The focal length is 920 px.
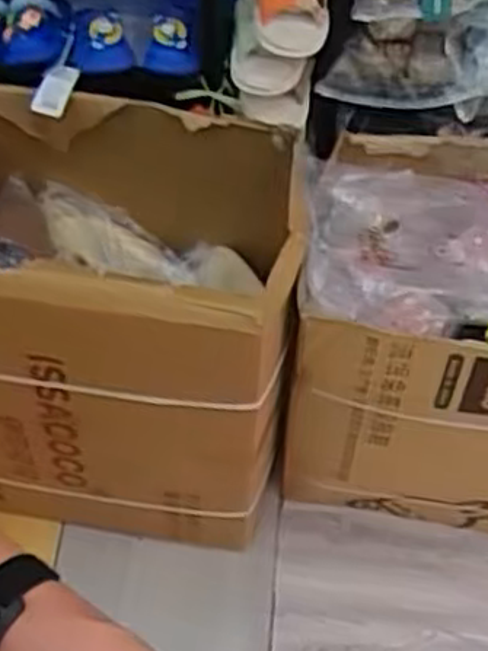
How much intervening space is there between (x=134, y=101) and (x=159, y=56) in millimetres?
83

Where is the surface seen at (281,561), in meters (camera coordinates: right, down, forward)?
(0.073, 0.456, 1.744)

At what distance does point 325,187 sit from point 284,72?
0.599 feet

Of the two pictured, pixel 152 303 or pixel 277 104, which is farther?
pixel 277 104

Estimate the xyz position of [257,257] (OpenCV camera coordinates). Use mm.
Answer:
(24, -121, 1674)

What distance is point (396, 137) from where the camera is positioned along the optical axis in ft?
5.26

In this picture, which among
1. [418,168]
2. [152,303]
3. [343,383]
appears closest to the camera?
[152,303]

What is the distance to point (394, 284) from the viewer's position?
1371 millimetres

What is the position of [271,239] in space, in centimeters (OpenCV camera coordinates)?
(4.9, -15.0, 164.5)

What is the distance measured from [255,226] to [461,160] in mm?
368

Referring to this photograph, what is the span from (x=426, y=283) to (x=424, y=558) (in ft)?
2.13

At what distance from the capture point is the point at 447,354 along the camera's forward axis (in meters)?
1.31

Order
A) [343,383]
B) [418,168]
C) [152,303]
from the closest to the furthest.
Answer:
[152,303], [343,383], [418,168]

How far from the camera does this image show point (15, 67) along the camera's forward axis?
4.866ft

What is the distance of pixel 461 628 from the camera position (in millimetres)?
1669

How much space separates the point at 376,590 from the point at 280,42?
99.1 centimetres

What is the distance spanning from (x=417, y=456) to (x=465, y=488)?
13.0 cm

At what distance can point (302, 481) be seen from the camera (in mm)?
1717

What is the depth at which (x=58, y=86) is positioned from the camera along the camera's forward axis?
1.48 meters

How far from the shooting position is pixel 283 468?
1669mm

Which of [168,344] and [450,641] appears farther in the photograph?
[450,641]

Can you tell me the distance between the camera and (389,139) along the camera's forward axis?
1.59 metres

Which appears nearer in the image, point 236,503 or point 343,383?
point 343,383
